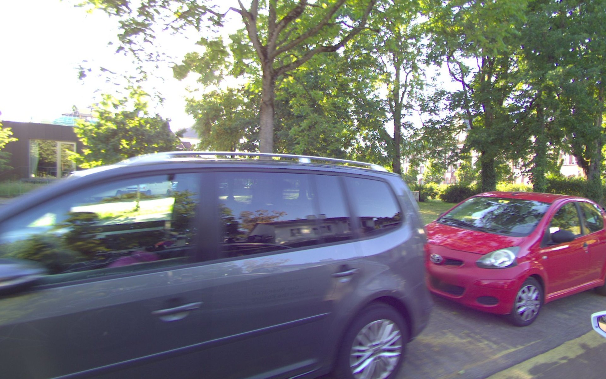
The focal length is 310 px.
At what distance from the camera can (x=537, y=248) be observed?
145 inches

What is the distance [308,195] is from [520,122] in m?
18.0

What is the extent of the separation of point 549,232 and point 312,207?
3.35m

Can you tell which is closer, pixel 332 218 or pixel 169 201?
pixel 332 218

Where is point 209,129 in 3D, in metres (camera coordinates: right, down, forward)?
(-7.97, -4.91, 25.73)

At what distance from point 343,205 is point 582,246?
4.03m

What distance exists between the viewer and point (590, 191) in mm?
25203

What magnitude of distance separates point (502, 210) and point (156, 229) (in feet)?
17.2

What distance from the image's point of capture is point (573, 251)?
160 inches

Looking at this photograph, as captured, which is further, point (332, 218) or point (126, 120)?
point (126, 120)

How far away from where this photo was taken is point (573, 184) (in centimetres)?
2529

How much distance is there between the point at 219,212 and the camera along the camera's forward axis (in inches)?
76.1

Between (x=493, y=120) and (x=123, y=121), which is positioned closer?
(x=123, y=121)

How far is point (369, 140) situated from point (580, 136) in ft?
34.9

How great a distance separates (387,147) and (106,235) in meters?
20.5

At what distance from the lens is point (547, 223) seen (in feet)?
12.3

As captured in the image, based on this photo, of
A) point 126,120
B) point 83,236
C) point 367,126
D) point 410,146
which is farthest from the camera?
point 410,146

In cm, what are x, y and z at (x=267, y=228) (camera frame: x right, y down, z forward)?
(-34, 32, 283)

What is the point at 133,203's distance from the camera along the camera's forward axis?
1721 mm

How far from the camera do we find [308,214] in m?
2.15

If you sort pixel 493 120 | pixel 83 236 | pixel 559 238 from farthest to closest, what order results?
pixel 493 120 > pixel 559 238 > pixel 83 236

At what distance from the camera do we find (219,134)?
2294 centimetres

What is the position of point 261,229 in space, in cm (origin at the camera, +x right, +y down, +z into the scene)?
(-41, 33, 287)
